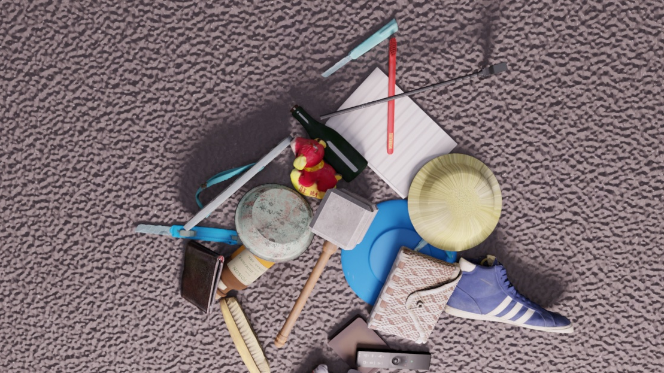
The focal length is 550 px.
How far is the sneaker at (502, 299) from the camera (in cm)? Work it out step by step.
Edge pixels: (445, 307), (573, 329)
True size parallel to the image plane ~ 24.7 cm
Size in pixels = sqrt((573 - 445)**2 + (329 - 307)**2) = 130 px
Distance from the camera = focal length * true size / size in pixels = 550 * 24.7 / 130 = 104.5 cm
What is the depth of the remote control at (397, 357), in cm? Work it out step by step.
Edge pixels: (356, 357), (430, 362)
True size parallel to the image plane ~ 14.8 cm
Size in pixels = sqrt((430 - 356)**2 + (362 - 357)**2) = 74 px
Distance from the camera = focal length * true size / size in pixels = 550 * 14.8 / 74 = 110.0 cm
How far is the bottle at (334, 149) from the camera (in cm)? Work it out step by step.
Edge pixels: (292, 107), (359, 174)
True size parallel to the image plane ~ 17.7 cm
Size in pixels = sqrt((359 - 292)**2 + (174 - 107)**2) = 95 px
Distance from the camera = focal length * true size / size in pixels = 550 * 17.7 / 95 = 102.5 cm
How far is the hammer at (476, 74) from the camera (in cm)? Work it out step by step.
Edge pixels: (322, 119), (507, 65)
True size parallel to the image plane ~ 34.6 cm
Size in pixels = sqrt((507 - 322)**2 + (119 - 65)**2) = 193 px
Distance from the camera = focal length * true size / size in pixels = 550 * 34.6 / 193 = 98.6 cm
